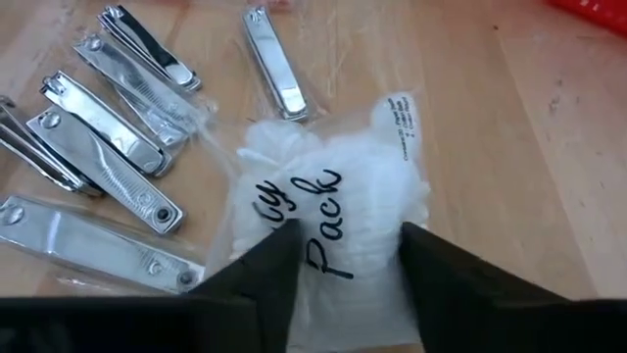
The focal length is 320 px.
(1) Could you tell me the width of the silvery nail clipper located at x=60, y=128, in centimeters?
Solution: Around 1.4 cm, I'd say.
(2) So which is further, the silvery nail clipper located at x=60, y=128 or the red tray located at x=605, y=16?
Solution: That's the red tray.
